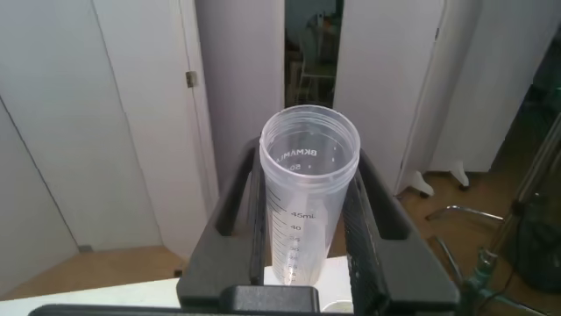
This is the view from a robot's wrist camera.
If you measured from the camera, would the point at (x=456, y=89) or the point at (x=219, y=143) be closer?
The point at (x=219, y=143)
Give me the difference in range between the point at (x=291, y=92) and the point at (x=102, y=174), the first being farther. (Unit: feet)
5.4 feet
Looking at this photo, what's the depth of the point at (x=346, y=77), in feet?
4.2 feet
